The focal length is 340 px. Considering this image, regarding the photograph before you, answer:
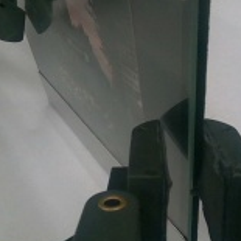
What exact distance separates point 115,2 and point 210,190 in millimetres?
55

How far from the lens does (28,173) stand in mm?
207

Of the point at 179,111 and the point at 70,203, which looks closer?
the point at 179,111

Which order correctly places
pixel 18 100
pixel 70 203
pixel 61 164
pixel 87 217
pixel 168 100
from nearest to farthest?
pixel 87 217 → pixel 168 100 → pixel 70 203 → pixel 61 164 → pixel 18 100

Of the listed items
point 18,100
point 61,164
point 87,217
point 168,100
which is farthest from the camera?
point 18,100

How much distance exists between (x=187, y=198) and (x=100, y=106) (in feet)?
0.255

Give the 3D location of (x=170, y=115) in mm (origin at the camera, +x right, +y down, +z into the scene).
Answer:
(13, -1, 89)

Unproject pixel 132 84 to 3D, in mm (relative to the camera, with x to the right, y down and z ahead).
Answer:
(4, -11, 105)

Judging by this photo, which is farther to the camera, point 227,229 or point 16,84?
point 16,84

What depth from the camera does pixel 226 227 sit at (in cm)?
7.6

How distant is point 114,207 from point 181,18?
0.041m

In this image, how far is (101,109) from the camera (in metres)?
0.165

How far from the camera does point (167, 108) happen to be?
0.089 metres

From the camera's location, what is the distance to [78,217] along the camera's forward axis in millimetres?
181

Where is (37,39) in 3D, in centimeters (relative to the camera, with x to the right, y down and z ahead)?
(-4.8, -4.8, 20.8)

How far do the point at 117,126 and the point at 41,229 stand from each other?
70 mm

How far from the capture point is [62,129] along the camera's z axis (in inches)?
9.15

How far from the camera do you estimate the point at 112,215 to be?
0.065 m

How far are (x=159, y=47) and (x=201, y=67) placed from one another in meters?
0.013

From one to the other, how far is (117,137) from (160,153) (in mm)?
80

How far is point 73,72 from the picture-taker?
0.587 ft

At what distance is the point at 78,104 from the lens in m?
0.195

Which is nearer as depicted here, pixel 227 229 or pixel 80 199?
pixel 227 229
